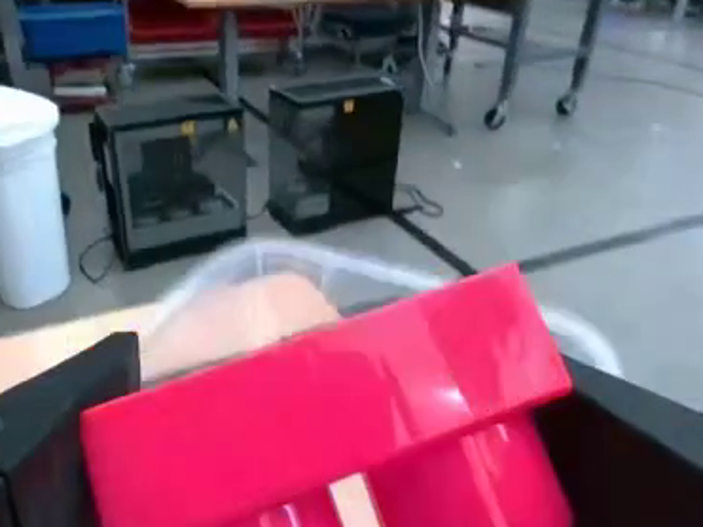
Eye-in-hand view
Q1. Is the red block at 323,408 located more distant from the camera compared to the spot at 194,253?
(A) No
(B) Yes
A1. (A) No

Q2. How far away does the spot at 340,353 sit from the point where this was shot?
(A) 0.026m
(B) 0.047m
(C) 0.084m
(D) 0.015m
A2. (C) 0.084m

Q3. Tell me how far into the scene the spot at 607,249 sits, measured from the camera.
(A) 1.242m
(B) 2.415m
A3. (B) 2.415m

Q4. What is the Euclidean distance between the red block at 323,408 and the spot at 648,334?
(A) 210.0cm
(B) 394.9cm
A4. (A) 210.0cm

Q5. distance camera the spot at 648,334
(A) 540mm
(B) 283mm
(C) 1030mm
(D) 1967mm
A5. (D) 1967mm

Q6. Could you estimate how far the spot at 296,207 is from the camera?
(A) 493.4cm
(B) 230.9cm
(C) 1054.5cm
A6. (B) 230.9cm

